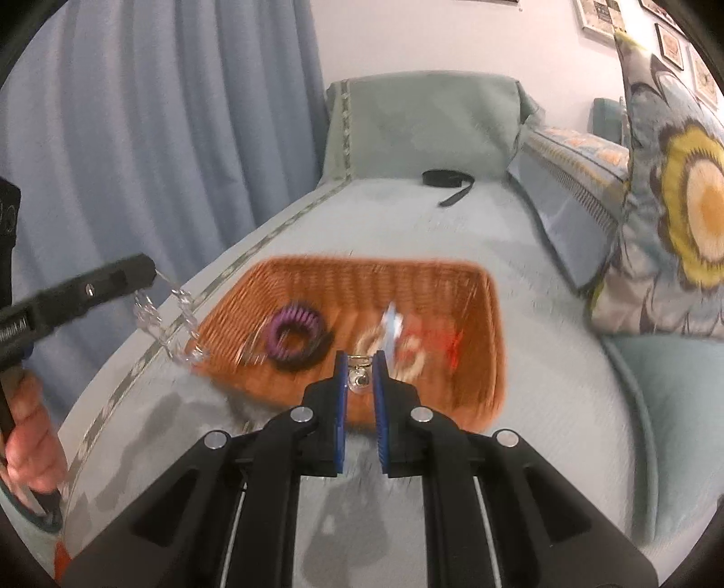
**Question:** Between pixel <243, 316> and pixel <208, 419>, which is at greater depth?
**Answer:** pixel <243, 316>

**Question:** In this picture, how far from the camera is pixel <445, 270>? A rough figure will do.
**Answer:** 30 cm

**Question:** What's the additional depth of pixel <363, 172> compared with pixel <340, 520>? A rough figure will do.
**Answer:** 88 cm

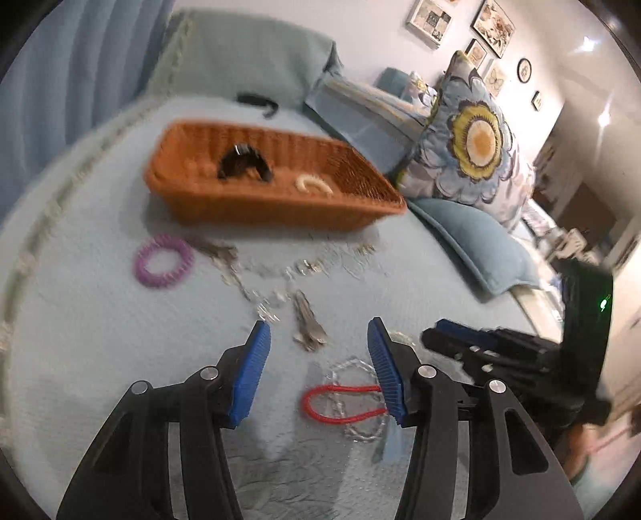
**Question:** Between pixel <502, 267> and pixel <469, 198>, which is at greater depth?
**Answer:** pixel <469, 198>

**Question:** In this picture, how far from the camera is pixel <262, 194>? A rough figure will do.
**Answer:** 20 cm

**Question:** What's the additional depth of pixel <494, 236> compared with pixel <332, 211>? A rough figure will do.
**Answer:** 17 cm

